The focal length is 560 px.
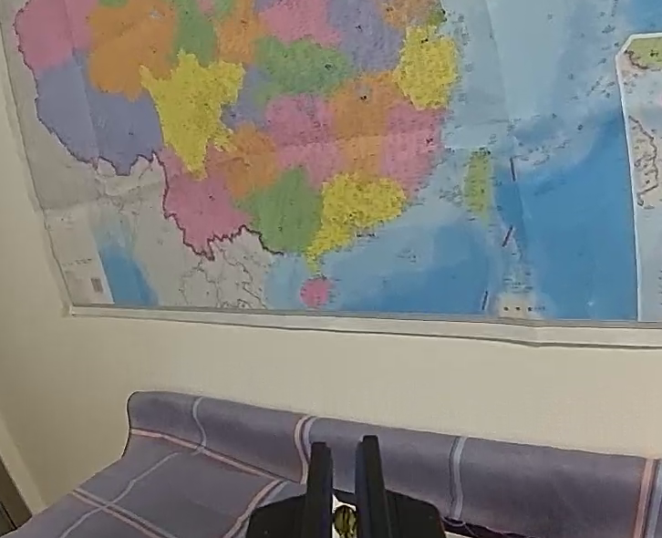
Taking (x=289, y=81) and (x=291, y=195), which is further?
(x=291, y=195)

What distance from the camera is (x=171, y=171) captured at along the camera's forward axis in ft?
1.854

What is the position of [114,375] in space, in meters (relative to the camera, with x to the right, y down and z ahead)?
(-0.335, 0.159, 0.807)

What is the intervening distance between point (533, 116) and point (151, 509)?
49.7 cm

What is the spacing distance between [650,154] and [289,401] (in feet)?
1.400

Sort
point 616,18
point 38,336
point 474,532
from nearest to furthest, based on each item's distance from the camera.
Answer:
point 616,18
point 474,532
point 38,336

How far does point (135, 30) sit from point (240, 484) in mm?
483

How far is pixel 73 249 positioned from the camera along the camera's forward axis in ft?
2.455

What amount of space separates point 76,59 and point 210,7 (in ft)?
0.808

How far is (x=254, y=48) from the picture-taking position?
1.477ft

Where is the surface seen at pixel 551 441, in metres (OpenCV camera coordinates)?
(0.181, 0.139, 0.416)

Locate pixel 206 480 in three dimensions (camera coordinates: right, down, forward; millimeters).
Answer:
(-132, 220, 548)

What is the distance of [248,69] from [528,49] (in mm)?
240

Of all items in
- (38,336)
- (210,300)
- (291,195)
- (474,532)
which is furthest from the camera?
(38,336)

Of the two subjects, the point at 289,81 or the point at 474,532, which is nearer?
the point at 474,532

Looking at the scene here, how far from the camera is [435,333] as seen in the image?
45.1 cm

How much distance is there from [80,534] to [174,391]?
0.257m

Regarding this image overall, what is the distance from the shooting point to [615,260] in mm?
344

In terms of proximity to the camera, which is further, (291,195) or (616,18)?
(291,195)

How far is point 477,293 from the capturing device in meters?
0.415

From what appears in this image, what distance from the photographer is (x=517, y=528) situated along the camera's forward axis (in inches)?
16.56

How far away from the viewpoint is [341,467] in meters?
0.517

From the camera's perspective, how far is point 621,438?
0.379m
